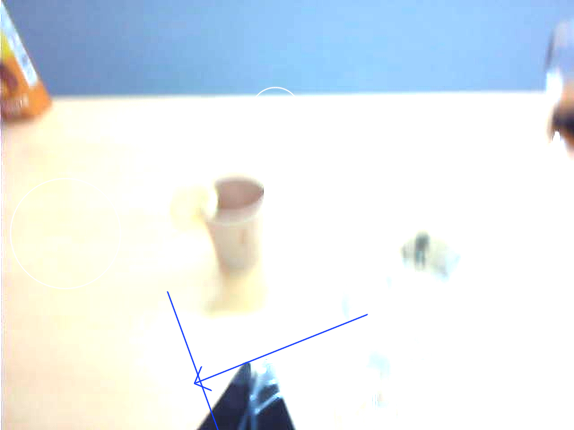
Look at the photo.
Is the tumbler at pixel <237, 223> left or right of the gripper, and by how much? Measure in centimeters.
left: 5
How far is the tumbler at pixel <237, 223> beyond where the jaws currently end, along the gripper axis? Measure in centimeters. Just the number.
29
